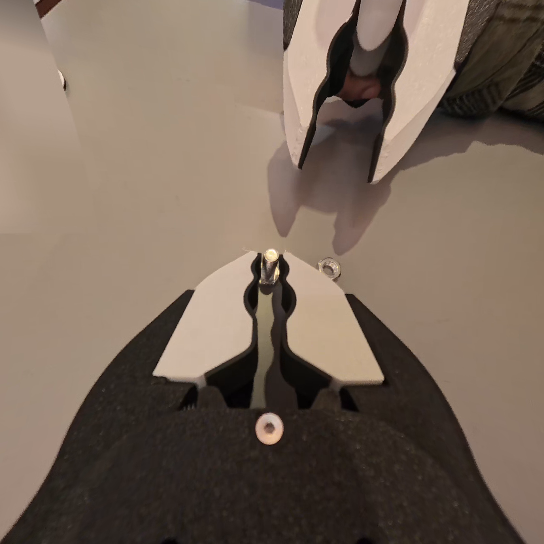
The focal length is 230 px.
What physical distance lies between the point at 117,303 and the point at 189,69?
0.803 ft

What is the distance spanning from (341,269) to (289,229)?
0.050 metres

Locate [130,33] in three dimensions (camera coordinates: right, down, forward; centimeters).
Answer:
(-15.3, -25.7, 24.6)

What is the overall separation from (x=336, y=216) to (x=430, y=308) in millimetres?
99

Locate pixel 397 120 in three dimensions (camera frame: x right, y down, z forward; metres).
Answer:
(0.061, -0.074, 0.112)

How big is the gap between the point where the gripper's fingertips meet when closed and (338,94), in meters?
0.150

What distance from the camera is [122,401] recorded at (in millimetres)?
57

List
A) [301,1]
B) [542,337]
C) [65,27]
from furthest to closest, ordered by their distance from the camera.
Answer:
[65,27], [542,337], [301,1]

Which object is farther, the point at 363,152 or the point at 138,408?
the point at 363,152

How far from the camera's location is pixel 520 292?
0.179m

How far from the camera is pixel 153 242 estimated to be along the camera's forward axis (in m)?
0.168

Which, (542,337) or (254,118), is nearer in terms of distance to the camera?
(542,337)

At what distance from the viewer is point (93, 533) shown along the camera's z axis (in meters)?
0.036

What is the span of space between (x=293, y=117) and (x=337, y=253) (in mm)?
97

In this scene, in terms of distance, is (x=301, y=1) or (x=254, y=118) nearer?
(x=301, y=1)

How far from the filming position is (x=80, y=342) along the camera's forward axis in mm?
142

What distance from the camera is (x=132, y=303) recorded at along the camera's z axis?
0.500ft

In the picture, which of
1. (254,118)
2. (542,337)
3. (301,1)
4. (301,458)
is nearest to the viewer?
(301,458)

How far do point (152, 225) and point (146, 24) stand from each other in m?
0.258

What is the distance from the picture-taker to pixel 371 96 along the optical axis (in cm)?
17.9

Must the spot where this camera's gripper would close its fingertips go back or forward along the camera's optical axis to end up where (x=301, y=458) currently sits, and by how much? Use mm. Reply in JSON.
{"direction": "back", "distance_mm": 98}

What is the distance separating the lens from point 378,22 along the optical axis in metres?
0.131

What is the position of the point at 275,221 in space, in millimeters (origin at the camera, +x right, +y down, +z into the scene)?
(3, -41, 183)

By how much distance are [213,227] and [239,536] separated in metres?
0.165

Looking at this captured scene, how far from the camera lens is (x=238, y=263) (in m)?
0.113

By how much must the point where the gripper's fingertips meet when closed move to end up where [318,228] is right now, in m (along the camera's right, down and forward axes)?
(0.038, -0.026, 0.041)

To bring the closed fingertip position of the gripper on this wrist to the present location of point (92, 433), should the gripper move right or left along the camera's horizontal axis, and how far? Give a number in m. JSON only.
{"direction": "left", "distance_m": 0.039}
